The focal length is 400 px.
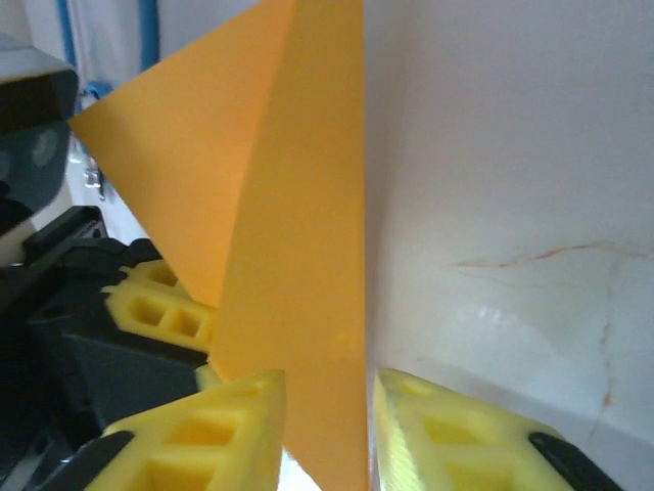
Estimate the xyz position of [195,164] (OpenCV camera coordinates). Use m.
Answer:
(-0.041, -0.026, 0.128)

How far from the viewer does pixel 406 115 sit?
111 mm

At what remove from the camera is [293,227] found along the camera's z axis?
120 mm

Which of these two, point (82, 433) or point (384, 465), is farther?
point (82, 433)

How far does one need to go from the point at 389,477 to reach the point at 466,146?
0.076 meters

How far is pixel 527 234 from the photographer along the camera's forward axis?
0.093 m

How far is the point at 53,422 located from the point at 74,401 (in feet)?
0.046

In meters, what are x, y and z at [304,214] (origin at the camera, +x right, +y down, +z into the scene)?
(-0.006, -0.009, 0.120)

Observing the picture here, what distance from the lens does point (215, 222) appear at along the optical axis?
12.9 centimetres

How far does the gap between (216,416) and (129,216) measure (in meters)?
0.333

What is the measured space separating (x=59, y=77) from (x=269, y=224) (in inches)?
2.64

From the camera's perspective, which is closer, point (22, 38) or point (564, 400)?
point (564, 400)

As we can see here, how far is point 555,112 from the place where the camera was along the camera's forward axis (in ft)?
0.270

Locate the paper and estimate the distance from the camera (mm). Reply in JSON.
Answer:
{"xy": [296, 204], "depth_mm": 120}

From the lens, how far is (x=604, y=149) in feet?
0.254

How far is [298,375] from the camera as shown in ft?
0.411

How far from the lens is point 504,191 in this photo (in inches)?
3.73
